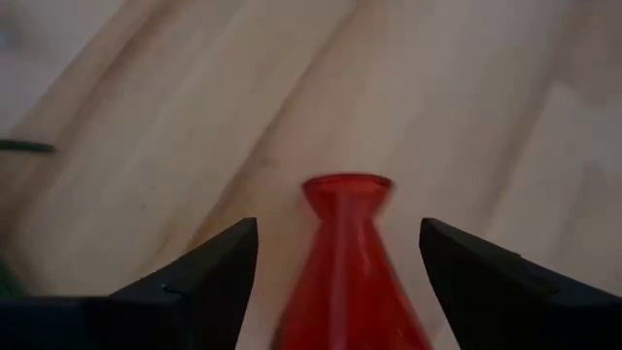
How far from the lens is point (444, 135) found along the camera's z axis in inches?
7.49

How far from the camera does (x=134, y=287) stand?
0.202ft

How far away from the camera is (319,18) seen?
0.18 m

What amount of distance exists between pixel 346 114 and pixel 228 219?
0.281 ft

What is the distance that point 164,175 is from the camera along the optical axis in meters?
0.15

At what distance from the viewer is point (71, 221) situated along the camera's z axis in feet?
0.47

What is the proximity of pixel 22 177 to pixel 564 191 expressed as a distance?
305mm

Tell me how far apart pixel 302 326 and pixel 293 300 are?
13 millimetres

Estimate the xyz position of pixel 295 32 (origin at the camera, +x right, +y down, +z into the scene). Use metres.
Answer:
(-0.010, -0.081, 0.175)

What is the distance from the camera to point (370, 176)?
0.579 ft

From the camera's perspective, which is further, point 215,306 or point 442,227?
point 442,227

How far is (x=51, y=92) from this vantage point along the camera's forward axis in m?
0.15

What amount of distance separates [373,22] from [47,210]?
7.69 inches

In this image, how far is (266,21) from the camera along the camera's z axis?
17.2 centimetres

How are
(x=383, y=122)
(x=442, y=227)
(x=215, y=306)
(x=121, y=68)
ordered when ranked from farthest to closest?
(x=383, y=122)
(x=121, y=68)
(x=442, y=227)
(x=215, y=306)

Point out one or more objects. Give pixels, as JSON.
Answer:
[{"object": "toppled red glass vase", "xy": [352, 267]}]

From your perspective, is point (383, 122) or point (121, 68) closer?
point (121, 68)

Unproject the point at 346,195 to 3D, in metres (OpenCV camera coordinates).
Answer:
(0.018, 0.010, 0.170)
